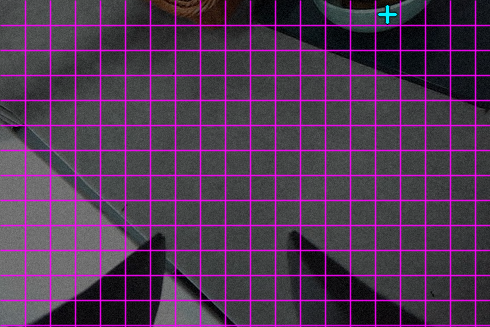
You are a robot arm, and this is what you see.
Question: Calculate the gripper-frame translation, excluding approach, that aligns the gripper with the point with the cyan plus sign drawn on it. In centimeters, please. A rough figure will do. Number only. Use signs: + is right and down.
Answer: +13, -6

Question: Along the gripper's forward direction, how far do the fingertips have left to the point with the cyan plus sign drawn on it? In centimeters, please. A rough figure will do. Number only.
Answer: 22

